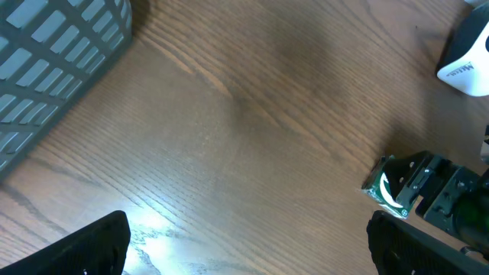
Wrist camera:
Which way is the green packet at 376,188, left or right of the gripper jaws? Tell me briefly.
Right.

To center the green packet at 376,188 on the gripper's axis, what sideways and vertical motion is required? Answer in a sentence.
Shift 17.5 cm right and 13.5 cm down.

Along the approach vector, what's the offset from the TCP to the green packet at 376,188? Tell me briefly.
19.9 cm.

